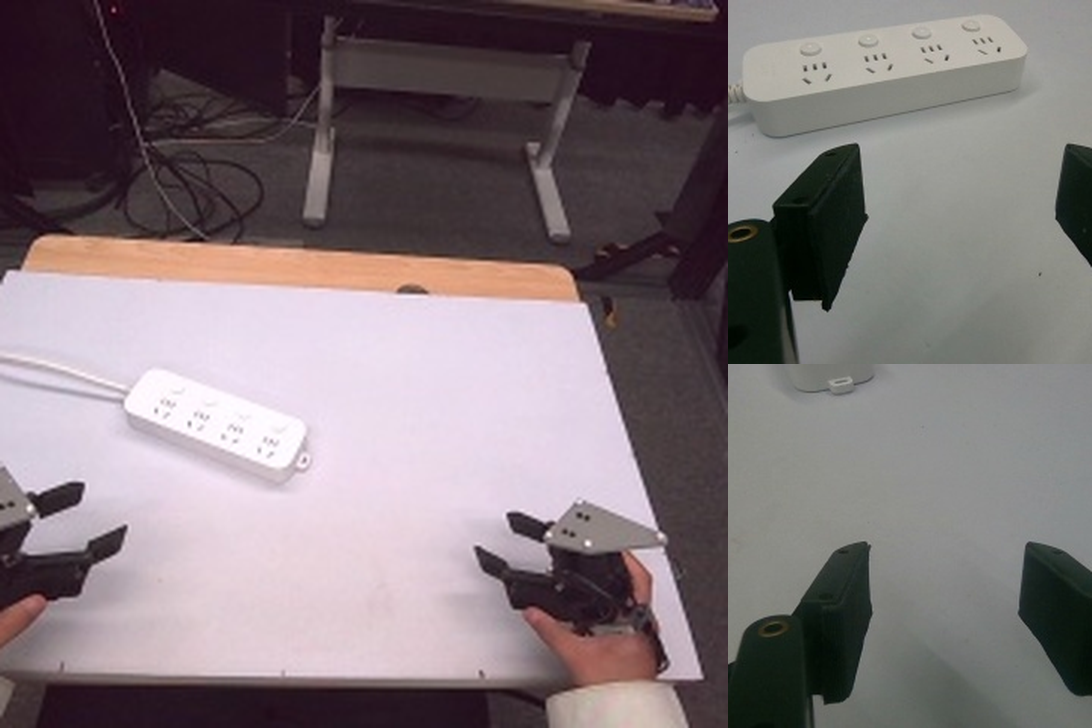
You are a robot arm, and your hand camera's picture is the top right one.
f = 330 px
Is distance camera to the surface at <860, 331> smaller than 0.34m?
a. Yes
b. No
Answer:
a
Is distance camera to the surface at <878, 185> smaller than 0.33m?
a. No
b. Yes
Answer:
b
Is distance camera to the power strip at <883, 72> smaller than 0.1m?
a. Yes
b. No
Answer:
b
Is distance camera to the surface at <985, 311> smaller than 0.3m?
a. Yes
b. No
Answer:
a
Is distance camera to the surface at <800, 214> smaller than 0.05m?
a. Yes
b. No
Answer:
b
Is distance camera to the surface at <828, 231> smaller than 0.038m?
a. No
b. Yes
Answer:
a
